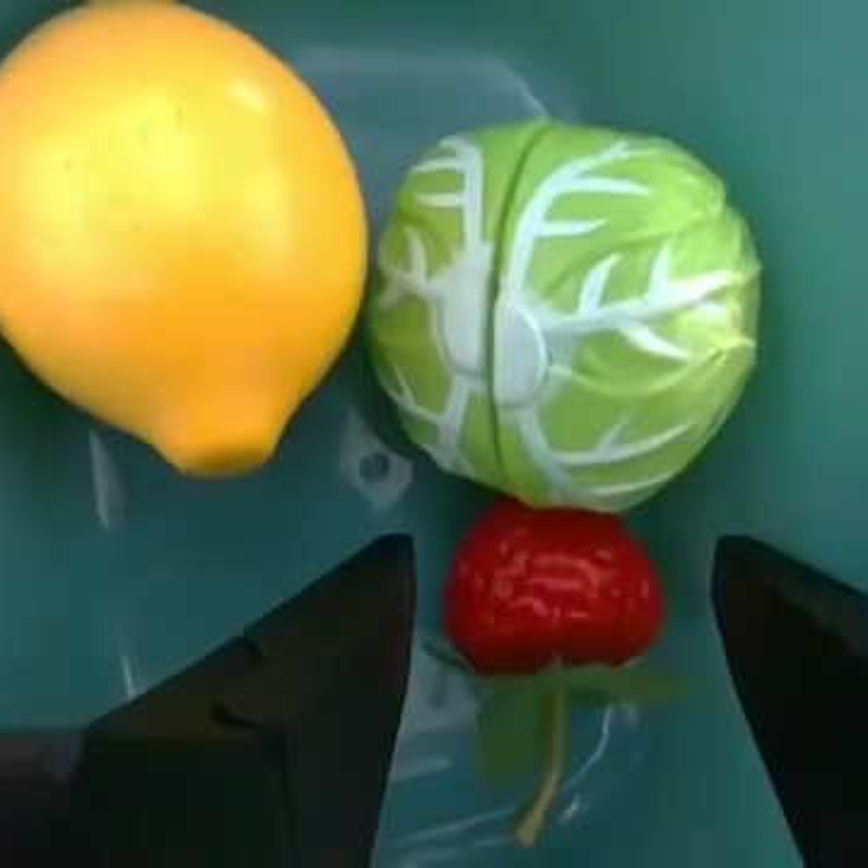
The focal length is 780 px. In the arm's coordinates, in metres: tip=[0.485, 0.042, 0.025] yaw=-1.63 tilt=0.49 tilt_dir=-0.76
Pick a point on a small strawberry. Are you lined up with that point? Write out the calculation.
Small strawberry: at (555, 606)
Spot straight below the gripper: (572, 578)
Gap right in the image ≈ -0.003 m
Gap up in the image ≈ -0.004 m
Image right, in the arm's axes = (cos(yaw), sin(yaw)) = (cos(-1.63), sin(-1.63)) = (-0.059, -0.998)
Image up, in the arm's axes = (-sin(yaw), cos(yaw)) = (0.998, -0.059)
Move = gap right · image right + gap up · image up = -0.003 · (-0.059, -0.998) + (-0.004) · (0.998, -0.059) = (-0.004, 0.003) m
Target = tip + move = (0.485, 0.042) + (-0.004, 0.003) = (0.481, 0.045) m
Length of the move = √((-0.004)² + 0.003²) = 0.005 m
Lined up (within 0.02 m)? 0.005 < 0.02, so yes
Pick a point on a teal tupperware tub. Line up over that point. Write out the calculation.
Teal tupperware tub: at (100, 562)
Spot straight below the gripper: (572, 578)
Gap right in the image ≈ -0.063 m
Gap up in the image ≈ 0.002 m
Image right, in the arm's axes = (cos(yaw), sin(yaw)) = (cos(-1.63), sin(-1.63)) = (-0.059, -0.998)
Image up, in the arm's axes = (-sin(yaw), cos(yaw)) = (0.998, -0.059)
Move = gap right · image right + gap up · image up = -0.063 · (-0.059, -0.998) + 0.002 · (0.998, -0.059) = (0.006, 0.063) m
Target = tip + move = (0.485, 0.042) + (0.006, 0.063) = (0.491, 0.105) m
Length of the move = √(0.006² + 0.063²) = 0.063 m
Lined up to begin with (within 0.02 m)? 0.063 ≥ 0.02, so no
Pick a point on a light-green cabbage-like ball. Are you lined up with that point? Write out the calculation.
Light-green cabbage-like ball: at (560, 309)
Spot straight below the gripper: (572, 578)
Gap right in the image ≈ -0.009 m
Gap up in the image ≈ 0.034 m
Image right, in the arm's axes = (cos(yaw), sin(yaw)) = (cos(-1.63), sin(-1.63)) = (-0.059, -0.998)
Image up, in the arm's axes = (-sin(yaw), cos(yaw)) = (0.998, -0.059)
Move = gap right · image right + gap up · image up = -0.009 · (-0.059, -0.998) + 0.034 · (0.998, -0.059) = (0.034, 0.007) m
Target = tip + move = (0.485, 0.042) + (0.034, 0.007) = (0.519, 0.049) m
Length of the move = √(0.034² + 0.007²) = 0.035 m
Lined up (within 0.02 m)? 0.035 ≥ 0.02, so no
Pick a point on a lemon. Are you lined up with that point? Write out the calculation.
Lemon: at (160, 191)
Spot straight below the gripper: (572, 578)
Gap right in the image ≈ -0.053 m
Gap up in the image ≈ 0.044 m
Image right, in the arm's axes = (cos(yaw), sin(yaw)) = (cos(-1.63), sin(-1.63)) = (-0.059, -0.998)
Image up, in the arm's axes = (-sin(yaw), cos(yaw)) = (0.998, -0.059)
Move = gap right · image right + gap up · image up = -0.053 · (-0.059, -0.998) + 0.044 · (0.998, -0.059) = (0.047, 0.050) m
Target = tip + move = (0.485, 0.042) + (0.047, 0.050) = (0.532, 0.092) m
Length of the move = √(0.047² + 0.050²) = 0.069 m
Lined up (within 0.02 m)? 0.069 ≥ 0.02, so no
